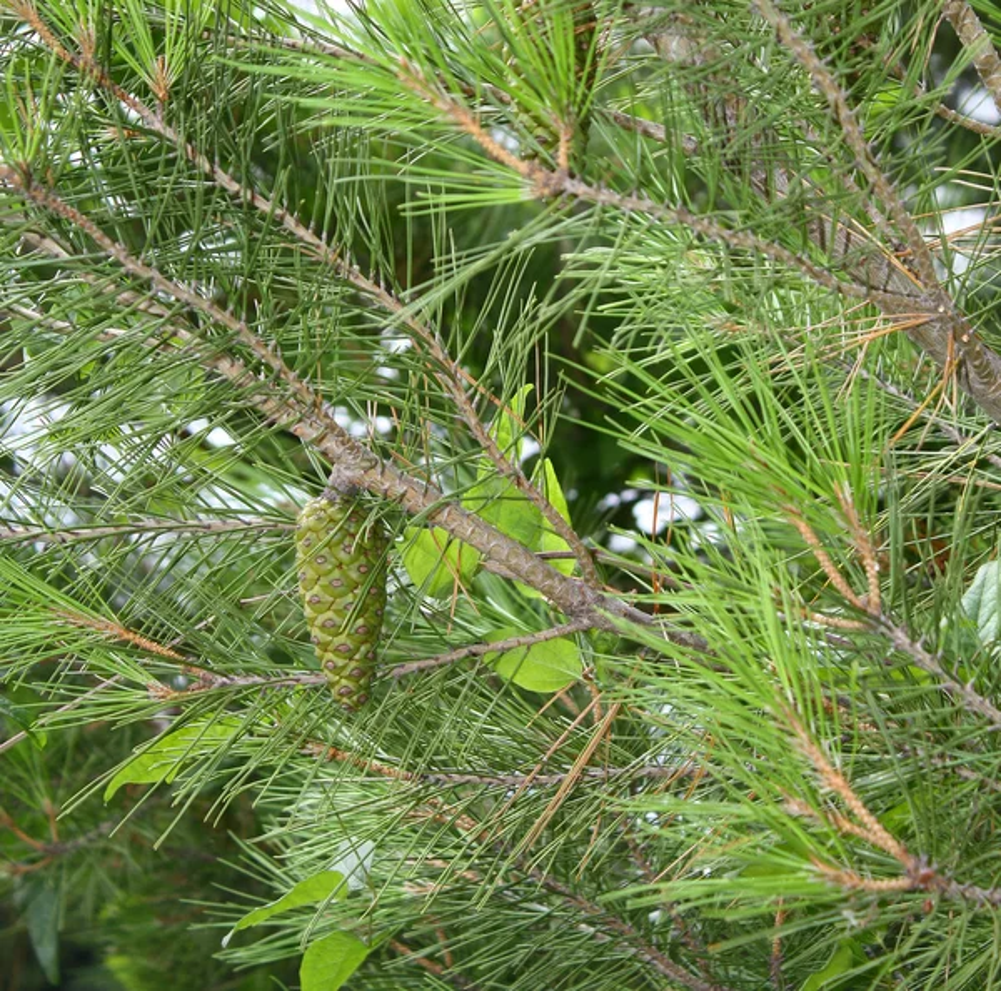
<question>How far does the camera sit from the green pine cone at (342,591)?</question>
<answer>73.5 centimetres</answer>
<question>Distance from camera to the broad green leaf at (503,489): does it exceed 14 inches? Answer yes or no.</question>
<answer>Yes</answer>
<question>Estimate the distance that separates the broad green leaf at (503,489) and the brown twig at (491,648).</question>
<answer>7.1 centimetres</answer>
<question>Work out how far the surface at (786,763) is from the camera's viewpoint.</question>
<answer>61.1 centimetres</answer>
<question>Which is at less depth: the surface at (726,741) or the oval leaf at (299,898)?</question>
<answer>The surface at (726,741)</answer>
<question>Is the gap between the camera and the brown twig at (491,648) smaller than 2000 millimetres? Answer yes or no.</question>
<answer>Yes</answer>
